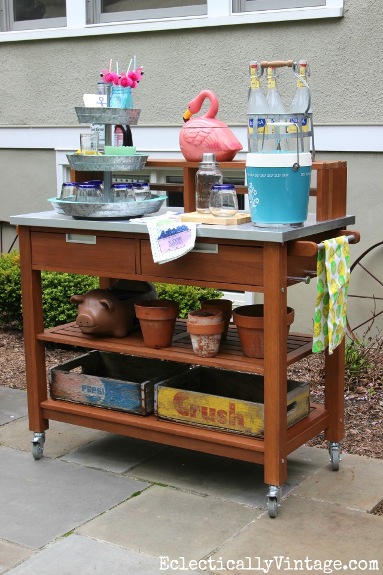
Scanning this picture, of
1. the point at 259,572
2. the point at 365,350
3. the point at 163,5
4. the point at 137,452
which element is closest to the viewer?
the point at 259,572

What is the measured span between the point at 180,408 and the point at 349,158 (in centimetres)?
264

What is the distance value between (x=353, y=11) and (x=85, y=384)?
127 inches

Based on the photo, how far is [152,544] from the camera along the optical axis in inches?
117

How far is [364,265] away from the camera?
17.6 feet

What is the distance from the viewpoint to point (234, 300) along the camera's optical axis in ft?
20.0

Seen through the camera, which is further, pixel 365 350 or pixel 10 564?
pixel 365 350

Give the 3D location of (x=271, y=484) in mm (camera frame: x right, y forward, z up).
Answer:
(350, 3168, -855)

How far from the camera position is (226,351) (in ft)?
11.3

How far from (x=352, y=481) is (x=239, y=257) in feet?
4.23

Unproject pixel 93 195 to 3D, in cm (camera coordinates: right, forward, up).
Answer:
(-48, 356, 45)

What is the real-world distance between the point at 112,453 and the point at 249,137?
1.83 meters

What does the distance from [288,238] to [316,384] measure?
204 cm

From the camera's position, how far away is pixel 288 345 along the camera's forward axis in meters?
3.53

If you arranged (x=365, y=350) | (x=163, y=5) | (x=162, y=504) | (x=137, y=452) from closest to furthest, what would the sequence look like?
(x=162, y=504)
(x=137, y=452)
(x=365, y=350)
(x=163, y=5)

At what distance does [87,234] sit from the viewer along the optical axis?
3.53 m

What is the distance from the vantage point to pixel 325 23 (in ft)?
17.1

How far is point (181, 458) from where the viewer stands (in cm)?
385

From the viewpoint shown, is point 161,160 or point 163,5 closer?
point 161,160

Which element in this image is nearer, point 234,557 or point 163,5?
point 234,557

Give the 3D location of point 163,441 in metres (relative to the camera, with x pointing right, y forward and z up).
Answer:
(-0.14, 3.50, -0.74)

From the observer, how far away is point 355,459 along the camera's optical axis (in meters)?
3.81

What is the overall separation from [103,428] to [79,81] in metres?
3.66
